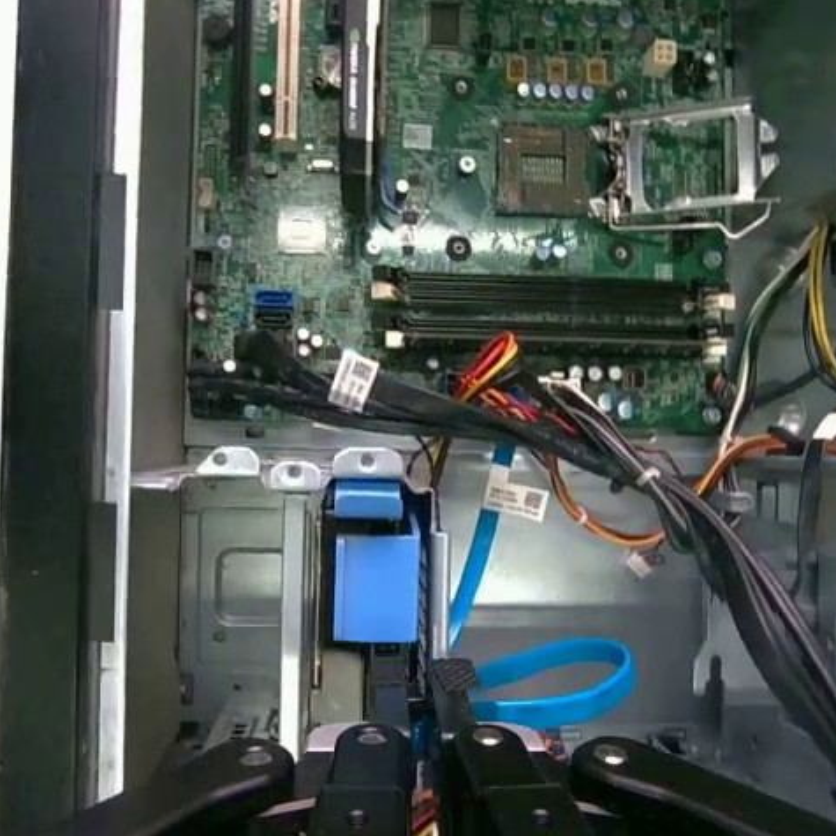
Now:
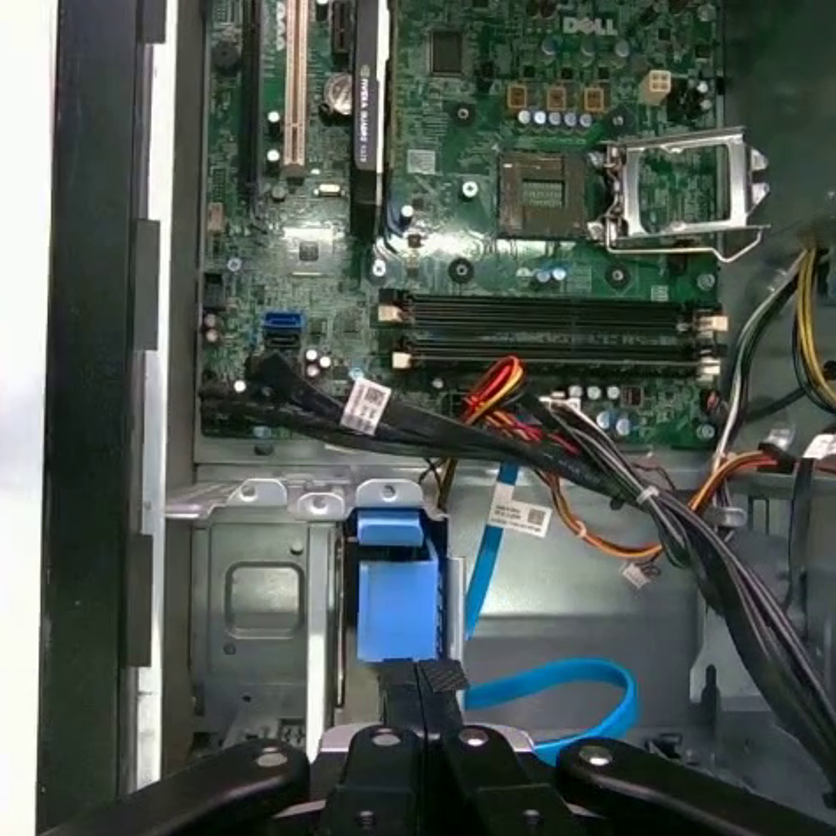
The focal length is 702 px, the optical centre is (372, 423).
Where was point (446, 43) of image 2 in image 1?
[443, 14]
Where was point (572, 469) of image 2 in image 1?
[570, 449]
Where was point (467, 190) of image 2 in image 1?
[464, 166]
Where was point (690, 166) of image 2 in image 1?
[697, 140]
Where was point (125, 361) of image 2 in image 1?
[88, 320]
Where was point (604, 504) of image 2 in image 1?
[605, 488]
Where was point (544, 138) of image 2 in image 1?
[545, 111]
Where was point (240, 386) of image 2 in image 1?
[229, 366]
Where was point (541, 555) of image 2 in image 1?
[541, 543]
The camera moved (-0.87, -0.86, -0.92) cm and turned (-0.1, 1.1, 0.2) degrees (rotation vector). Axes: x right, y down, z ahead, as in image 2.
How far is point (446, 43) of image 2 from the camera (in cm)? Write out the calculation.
In image 1: (443, 14)
Lens distortion: small
With the camera's turn undone = (443, 14) rotated by (0.1, -1.1, -0.2) degrees = (428, 13)
Shift in y = 13 - 43 = -30 px
Pixels from centre = 13 - 423 = -410 px
Depth = (focal length * move down - pixels from centre * move ahead) / shift = (702 * (-0.86) - (-410) * (-0.92)) / (-30) = (-603.72 - 377.2) / (-30) = -980.92 / (-30) = 32.7 cm
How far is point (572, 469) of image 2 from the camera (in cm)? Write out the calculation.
In image 1: (570, 449)
Lens distortion: small
With the camera's turn undone = (570, 449) rotated by (0.1, -1.1, -0.2) degrees = (556, 447)
Shift in y = 447 - 469 = -22 px
Pixels from centre = 447 - 423 = 24 px
Depth = (focal length * move down - pixels from centre * move ahead) / shift = (702 * (-0.86) - 24 * (-0.92)) / (-22) = (-603.72 - (-22.08)) / (-22) = -581.64 / (-22) = 26.4 cm
